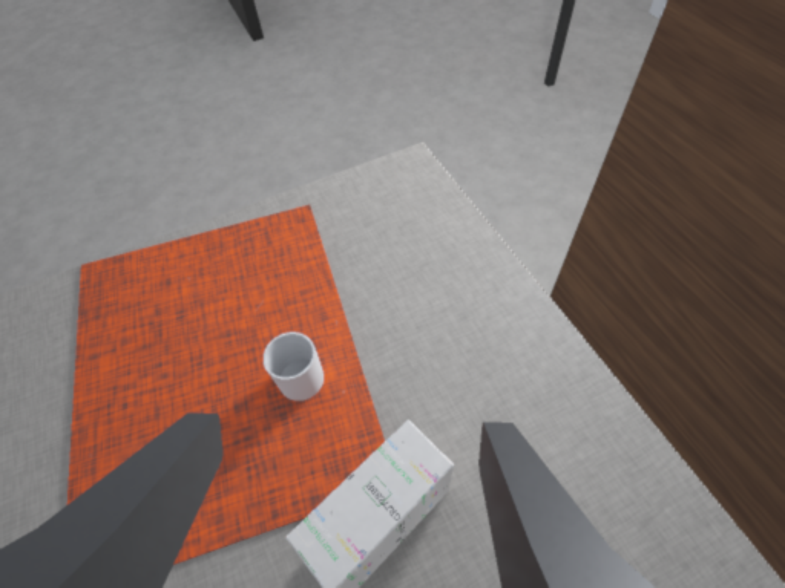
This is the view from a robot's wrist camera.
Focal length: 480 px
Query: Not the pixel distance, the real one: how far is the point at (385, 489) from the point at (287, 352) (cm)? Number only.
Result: 14
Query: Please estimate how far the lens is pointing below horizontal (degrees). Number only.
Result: 56
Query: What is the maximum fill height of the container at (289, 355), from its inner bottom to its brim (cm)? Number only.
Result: 4
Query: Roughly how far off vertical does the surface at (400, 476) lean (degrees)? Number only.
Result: 90
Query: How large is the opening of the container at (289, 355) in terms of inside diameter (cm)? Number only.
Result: 3
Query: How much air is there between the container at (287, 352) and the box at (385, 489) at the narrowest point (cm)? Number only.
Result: 8
